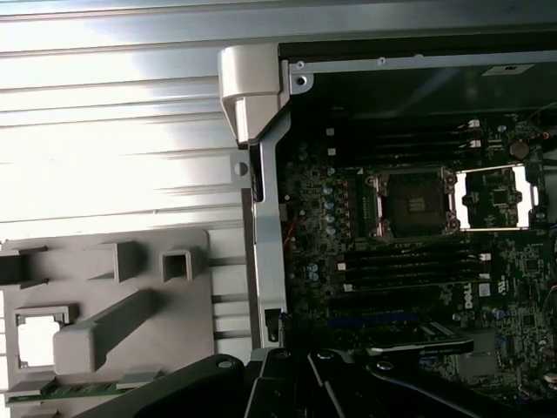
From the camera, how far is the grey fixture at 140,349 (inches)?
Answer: roughly 14.3 inches
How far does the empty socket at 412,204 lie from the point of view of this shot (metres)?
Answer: roughly 0.358 metres
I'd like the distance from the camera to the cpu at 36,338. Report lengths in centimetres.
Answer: roughly 34.6 centimetres
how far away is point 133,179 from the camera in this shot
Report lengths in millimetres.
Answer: roughly 371 millimetres
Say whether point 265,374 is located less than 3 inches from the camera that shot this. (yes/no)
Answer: no
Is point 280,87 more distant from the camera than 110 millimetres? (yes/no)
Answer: yes
